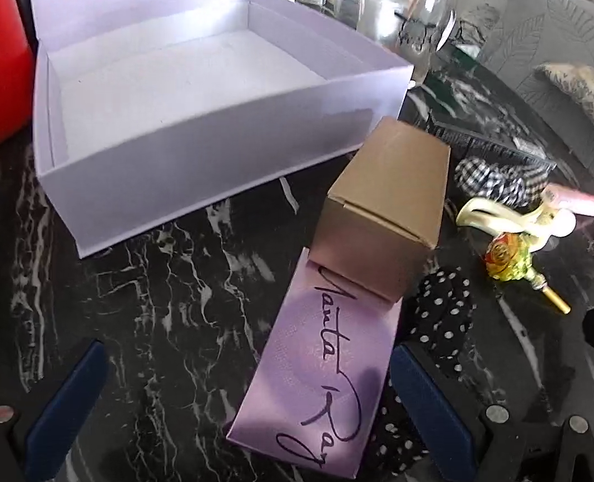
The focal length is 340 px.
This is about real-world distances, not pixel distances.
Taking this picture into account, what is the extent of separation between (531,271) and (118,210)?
0.742 feet

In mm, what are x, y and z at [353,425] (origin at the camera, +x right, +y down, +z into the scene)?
(23, 67, 112)

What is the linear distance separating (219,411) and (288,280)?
68 mm

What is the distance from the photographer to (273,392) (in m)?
0.115

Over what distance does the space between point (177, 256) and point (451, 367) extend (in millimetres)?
135

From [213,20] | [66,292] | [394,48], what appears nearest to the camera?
[66,292]

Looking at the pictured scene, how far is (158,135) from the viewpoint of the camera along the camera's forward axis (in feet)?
0.428

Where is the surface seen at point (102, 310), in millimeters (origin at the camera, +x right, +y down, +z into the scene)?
(-90, 33, 138)

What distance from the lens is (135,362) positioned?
0.128 m

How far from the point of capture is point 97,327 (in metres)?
0.133

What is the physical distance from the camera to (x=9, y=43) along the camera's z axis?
6.09 inches

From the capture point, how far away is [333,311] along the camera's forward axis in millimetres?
137

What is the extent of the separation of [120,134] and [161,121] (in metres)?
0.030

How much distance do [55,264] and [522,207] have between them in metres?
0.292

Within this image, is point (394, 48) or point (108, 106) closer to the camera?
point (108, 106)

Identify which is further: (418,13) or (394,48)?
(394,48)

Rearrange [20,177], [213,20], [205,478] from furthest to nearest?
[213,20] → [20,177] → [205,478]

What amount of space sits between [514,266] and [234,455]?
0.537 ft

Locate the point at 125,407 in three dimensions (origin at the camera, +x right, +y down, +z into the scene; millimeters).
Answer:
(-68, 70, 116)

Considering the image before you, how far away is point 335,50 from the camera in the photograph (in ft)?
0.791

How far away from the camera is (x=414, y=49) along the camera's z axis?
244 millimetres

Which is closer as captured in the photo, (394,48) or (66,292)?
(66,292)

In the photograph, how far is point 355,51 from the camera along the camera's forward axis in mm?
225
